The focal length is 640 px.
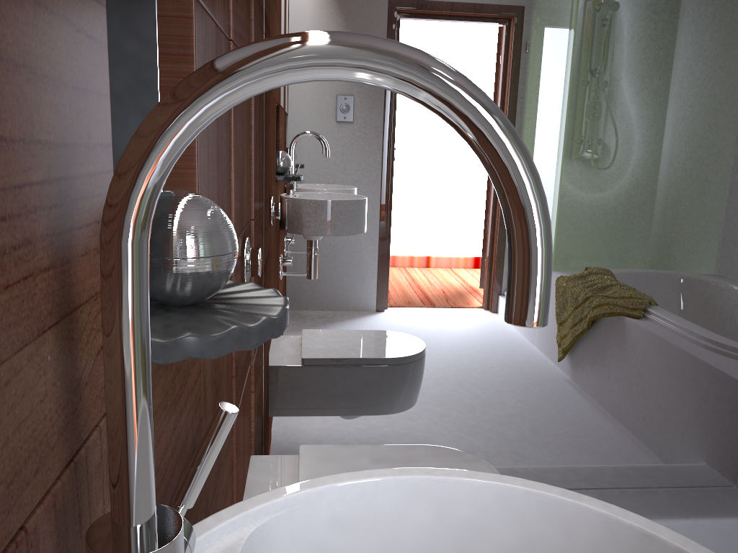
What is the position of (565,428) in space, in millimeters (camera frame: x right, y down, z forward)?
(573, 445, 1866)

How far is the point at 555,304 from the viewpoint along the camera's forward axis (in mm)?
1782

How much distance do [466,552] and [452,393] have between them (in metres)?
1.31

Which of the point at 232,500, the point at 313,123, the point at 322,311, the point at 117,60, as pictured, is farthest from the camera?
the point at 322,311

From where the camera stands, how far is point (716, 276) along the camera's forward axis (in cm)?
181

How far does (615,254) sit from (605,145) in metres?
0.30

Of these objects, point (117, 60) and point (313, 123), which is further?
point (313, 123)

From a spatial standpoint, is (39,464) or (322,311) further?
(322,311)

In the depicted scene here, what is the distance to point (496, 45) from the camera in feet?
5.32

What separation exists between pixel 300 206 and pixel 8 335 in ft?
4.63

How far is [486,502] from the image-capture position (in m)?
0.50

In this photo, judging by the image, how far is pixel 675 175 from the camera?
1.74 metres

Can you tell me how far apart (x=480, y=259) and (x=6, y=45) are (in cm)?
155

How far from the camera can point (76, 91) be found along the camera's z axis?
0.34 m

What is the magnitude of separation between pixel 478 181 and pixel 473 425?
0.69m

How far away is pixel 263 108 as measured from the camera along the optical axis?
63.0 inches

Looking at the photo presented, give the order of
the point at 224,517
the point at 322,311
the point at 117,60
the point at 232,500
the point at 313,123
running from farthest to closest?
the point at 322,311 → the point at 313,123 → the point at 232,500 → the point at 117,60 → the point at 224,517

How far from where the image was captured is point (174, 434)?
61cm

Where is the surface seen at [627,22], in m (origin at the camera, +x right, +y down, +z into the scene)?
(0.66, -0.65, 1.64)

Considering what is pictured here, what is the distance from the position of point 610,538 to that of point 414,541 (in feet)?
0.49

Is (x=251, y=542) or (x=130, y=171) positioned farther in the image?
(x=251, y=542)

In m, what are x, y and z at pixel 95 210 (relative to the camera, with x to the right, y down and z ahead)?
(-0.16, -0.04, 0.37)

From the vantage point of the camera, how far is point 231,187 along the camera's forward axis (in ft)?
3.39
